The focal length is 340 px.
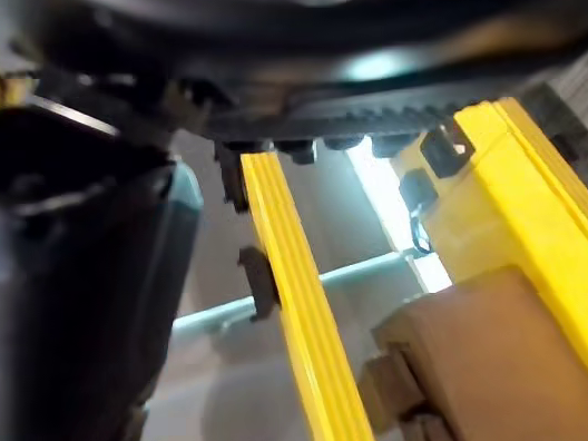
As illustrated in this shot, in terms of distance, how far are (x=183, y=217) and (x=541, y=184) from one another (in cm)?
75.3

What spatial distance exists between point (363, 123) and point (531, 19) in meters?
0.03

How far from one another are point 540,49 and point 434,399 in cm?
65.7

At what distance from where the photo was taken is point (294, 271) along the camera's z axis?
45.4cm

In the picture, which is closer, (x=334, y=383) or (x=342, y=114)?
(x=342, y=114)

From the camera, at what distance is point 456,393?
1.869 feet

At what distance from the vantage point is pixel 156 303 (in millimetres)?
62

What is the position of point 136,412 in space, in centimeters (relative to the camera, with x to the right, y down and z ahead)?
(-3.1, 3.8, 6.7)

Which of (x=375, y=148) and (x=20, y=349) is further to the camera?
(x=375, y=148)

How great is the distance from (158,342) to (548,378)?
750 mm

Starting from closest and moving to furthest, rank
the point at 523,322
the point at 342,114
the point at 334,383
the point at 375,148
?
the point at 342,114
the point at 375,148
the point at 334,383
the point at 523,322

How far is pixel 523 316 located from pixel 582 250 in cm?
15.5

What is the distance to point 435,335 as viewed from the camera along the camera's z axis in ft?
2.00

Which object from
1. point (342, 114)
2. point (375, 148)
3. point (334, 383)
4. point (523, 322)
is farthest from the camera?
point (523, 322)

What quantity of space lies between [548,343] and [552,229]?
8.12 inches

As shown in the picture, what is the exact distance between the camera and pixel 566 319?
63.7 cm

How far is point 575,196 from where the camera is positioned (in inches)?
23.11

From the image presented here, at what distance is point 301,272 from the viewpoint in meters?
0.45

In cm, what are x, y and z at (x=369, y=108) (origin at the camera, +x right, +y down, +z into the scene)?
(1.4, -2.1, 6.3)

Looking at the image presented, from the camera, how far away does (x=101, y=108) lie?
5.3 cm

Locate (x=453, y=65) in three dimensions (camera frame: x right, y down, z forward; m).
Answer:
(0.025, -0.024, 0.052)

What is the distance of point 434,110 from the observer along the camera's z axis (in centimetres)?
6.3

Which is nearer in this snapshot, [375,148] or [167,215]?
[167,215]
